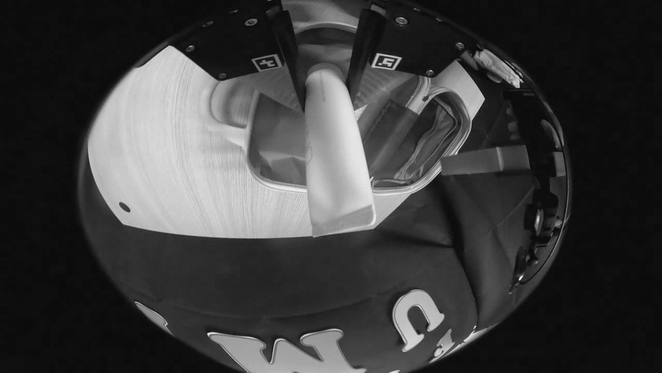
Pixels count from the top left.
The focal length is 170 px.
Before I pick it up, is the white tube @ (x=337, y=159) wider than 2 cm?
Yes
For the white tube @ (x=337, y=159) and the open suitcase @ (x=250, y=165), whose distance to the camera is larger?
The open suitcase
